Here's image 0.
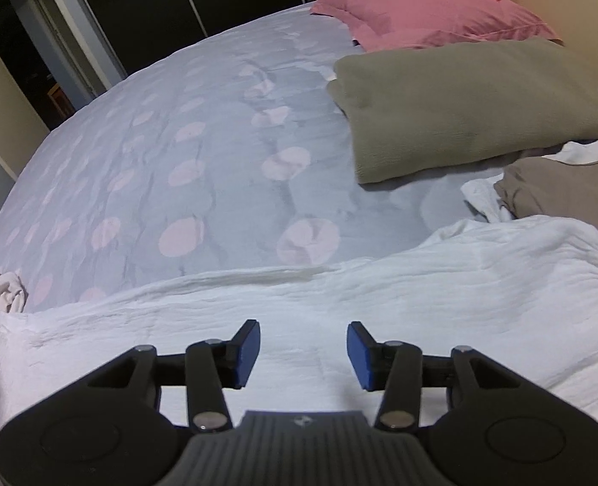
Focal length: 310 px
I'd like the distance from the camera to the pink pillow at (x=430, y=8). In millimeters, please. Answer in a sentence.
The pink pillow at (x=430, y=8) is at a depth of 502 mm.
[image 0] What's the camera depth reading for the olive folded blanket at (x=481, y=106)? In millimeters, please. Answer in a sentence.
The olive folded blanket at (x=481, y=106) lies at roughly 307 mm from the camera.
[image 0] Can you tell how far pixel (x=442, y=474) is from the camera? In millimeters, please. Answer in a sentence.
Looking through the camera, pixel (x=442, y=474) is about 40 mm away.
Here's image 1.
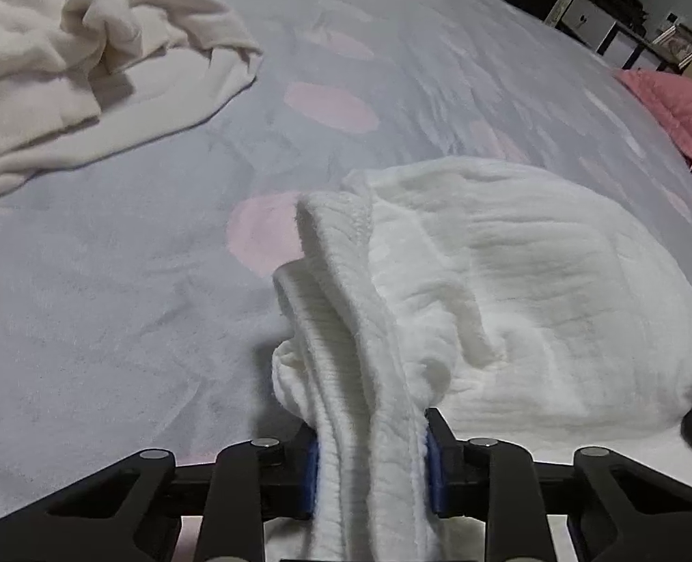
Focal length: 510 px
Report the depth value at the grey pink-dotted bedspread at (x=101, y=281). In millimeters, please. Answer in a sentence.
The range from the camera to the grey pink-dotted bedspread at (x=101, y=281) is 183 mm.
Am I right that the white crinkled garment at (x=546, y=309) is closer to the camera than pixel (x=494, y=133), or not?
yes
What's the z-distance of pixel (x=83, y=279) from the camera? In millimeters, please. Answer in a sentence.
In this image, the depth of pixel (x=83, y=279) is roughly 180 mm.
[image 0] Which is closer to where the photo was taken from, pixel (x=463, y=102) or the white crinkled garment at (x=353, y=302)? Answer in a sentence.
Of pixel (x=463, y=102) and the white crinkled garment at (x=353, y=302), the lower depth value goes to the white crinkled garment at (x=353, y=302).
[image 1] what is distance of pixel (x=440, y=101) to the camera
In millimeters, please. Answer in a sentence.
Relative to the camera, pixel (x=440, y=101) sits at a depth of 470 mm.
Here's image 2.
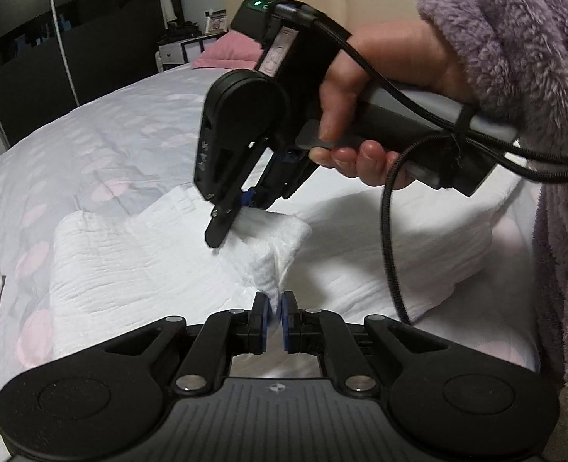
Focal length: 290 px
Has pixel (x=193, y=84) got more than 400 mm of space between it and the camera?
yes
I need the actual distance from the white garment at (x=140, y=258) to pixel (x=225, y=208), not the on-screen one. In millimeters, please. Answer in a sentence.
The real-world distance between the white garment at (x=140, y=258) and pixel (x=225, y=208) is approximately 146 mm.
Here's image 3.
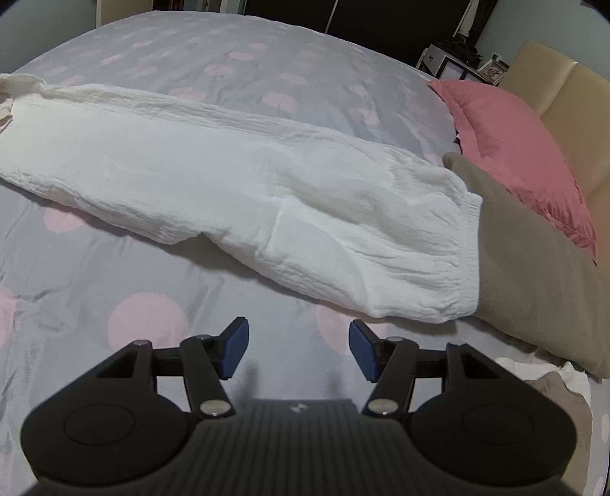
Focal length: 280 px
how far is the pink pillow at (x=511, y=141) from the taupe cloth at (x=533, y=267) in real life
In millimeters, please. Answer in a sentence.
The segment joining the taupe cloth at (x=533, y=267) and the pink pillow at (x=511, y=141) has a length of 430 mm.
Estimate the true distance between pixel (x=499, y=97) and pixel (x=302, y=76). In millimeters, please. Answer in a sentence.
The straight-line distance between pixel (x=499, y=97) and pixel (x=302, y=76) is 628 mm.
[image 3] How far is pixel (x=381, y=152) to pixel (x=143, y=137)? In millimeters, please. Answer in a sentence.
Going straight from pixel (x=381, y=152) to pixel (x=143, y=137) covers 299 mm.
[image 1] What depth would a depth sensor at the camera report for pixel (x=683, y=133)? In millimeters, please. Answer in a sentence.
Looking through the camera, pixel (x=683, y=133) is about 931 mm away.
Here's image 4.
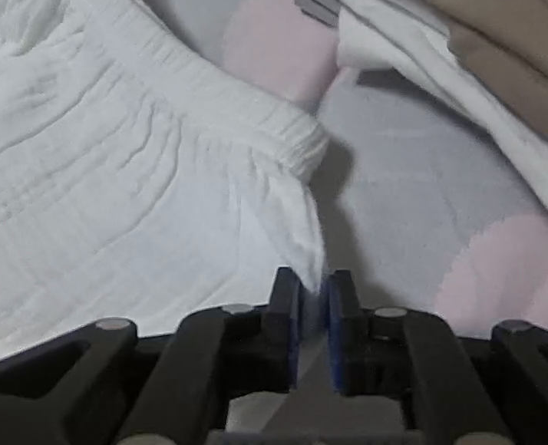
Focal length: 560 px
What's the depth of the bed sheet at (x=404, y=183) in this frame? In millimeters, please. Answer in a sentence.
The depth of the bed sheet at (x=404, y=183) is 192 mm.
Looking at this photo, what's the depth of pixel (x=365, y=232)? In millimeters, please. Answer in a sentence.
From where the picture was taken, pixel (x=365, y=232) is about 188 mm away.
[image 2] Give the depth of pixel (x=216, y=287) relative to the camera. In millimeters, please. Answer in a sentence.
In camera coordinates, pixel (x=216, y=287) has a depth of 248 mm.
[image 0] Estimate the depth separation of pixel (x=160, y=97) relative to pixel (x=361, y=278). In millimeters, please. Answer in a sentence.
The camera's distance to pixel (x=160, y=97) is greater than its distance to pixel (x=361, y=278) by 535 mm.
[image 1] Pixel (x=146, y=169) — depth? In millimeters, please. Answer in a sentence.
Looking through the camera, pixel (x=146, y=169) is about 233 mm away.
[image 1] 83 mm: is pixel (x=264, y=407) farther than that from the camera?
yes
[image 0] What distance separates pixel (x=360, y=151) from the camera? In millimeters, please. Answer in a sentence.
Looking through the camera, pixel (x=360, y=151) is about 338 mm away.
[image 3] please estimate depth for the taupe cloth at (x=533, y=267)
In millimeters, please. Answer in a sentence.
The image puts the taupe cloth at (x=533, y=267) at a depth of 269 mm.
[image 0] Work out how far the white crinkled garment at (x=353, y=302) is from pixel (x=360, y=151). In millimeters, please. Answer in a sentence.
Going straight from the white crinkled garment at (x=353, y=302) to pixel (x=360, y=151) covers 170 mm.
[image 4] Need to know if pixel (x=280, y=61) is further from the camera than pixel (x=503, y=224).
yes
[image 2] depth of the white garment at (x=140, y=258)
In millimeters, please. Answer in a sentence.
The distance from the camera to the white garment at (x=140, y=258) is 279 mm.
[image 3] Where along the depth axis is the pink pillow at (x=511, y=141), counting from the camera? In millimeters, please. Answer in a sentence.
The scene depth at the pink pillow at (x=511, y=141) is 504 mm.
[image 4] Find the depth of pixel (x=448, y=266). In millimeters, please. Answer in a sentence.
In camera coordinates, pixel (x=448, y=266) has a depth of 178 mm.
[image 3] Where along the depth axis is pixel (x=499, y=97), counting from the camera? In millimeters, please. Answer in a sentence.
The image puts pixel (x=499, y=97) at a depth of 622 mm.
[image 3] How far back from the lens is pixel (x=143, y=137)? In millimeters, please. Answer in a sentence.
Measured from the camera, pixel (x=143, y=137) is 308 mm away.
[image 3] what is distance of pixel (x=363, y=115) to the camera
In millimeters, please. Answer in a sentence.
Relative to the camera, pixel (x=363, y=115) sits at a depth of 494 mm.
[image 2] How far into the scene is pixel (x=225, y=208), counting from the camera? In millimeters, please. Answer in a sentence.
Pixel (x=225, y=208) is at a depth of 194 mm.
